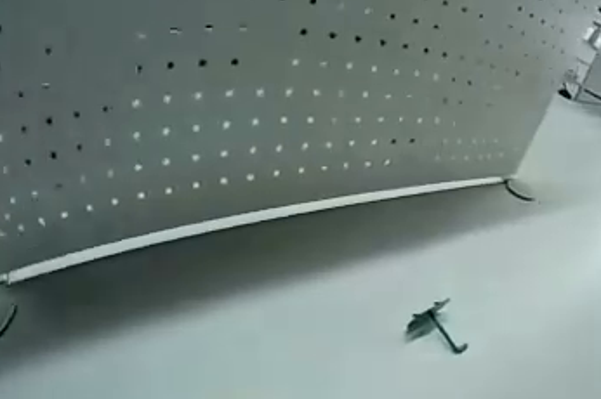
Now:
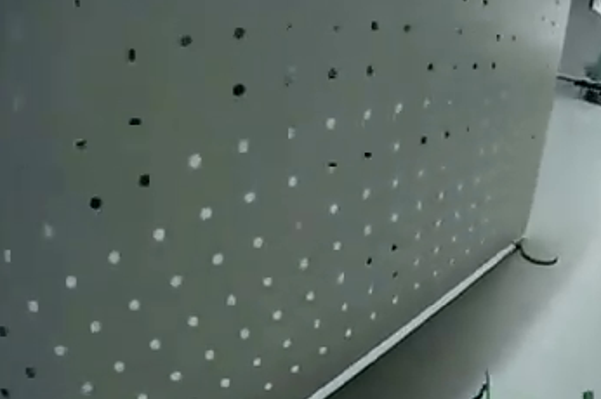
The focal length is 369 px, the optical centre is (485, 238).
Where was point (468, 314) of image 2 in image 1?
[449, 203]
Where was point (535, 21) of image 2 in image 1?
[561, 15]
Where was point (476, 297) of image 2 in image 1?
[459, 197]
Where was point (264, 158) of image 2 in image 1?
[373, 24]
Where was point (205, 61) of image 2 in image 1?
out of view
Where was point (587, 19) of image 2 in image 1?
out of view
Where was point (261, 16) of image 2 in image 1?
out of view
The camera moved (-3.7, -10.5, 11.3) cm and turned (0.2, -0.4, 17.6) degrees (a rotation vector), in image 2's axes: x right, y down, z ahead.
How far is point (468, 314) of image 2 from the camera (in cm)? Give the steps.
In image 1: (449, 203)
Lens distortion: small
Corrected for the turn = (449, 203) rotated by (-0.2, 0.4, -17.6) degrees = (443, 216)
Disparity in y = 216 − 314 = -98 px
Pixels from centre = 216 − 238 = -22 px
Depth = (focal length × move down − pixels from centre × move ahead) / disparity = (369 × (-10.5) − (-22) × 11.3) / (-98) = (-3874.5 − (-248.6)) / (-98) = -3625.9 / (-98) = 37.0 cm
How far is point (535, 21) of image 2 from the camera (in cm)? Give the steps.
In image 1: (561, 15)
Lens distortion: too large to triangulate
Depth ≈ 30.1 cm
